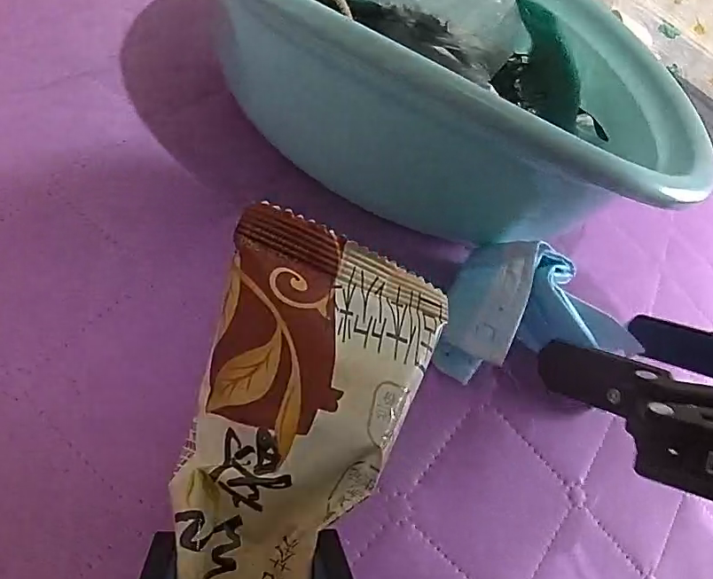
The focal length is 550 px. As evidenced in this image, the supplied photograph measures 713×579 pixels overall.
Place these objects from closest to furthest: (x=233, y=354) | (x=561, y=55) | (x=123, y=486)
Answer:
(x=233, y=354)
(x=123, y=486)
(x=561, y=55)

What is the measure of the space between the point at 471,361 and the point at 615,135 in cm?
15.6

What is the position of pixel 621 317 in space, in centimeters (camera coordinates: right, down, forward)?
(13.5, 0.7, 25.6)

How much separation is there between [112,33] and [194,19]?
0.048 meters

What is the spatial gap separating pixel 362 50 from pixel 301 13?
0.019 meters

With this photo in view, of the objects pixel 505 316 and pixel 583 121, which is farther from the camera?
pixel 583 121

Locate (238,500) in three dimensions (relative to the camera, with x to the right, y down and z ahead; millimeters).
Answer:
(-22, 40, 98)

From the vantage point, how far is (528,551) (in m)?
0.170

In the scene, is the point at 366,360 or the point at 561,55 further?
the point at 561,55

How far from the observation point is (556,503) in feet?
0.609

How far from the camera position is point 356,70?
0.148m

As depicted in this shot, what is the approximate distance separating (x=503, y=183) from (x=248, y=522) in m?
0.133

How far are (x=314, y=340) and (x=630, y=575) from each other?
17.2cm

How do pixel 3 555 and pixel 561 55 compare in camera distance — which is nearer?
pixel 3 555

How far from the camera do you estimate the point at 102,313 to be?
160 millimetres

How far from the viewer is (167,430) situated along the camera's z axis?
14.7 cm

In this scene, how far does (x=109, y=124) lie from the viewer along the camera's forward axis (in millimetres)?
206

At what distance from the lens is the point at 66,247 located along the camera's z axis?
0.551ft

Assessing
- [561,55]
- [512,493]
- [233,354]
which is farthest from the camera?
[561,55]

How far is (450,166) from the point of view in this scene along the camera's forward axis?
0.176 metres

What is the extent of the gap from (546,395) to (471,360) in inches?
2.02

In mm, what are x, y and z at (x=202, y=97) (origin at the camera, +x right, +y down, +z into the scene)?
(-65, -90, 233)

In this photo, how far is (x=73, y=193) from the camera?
0.181 m
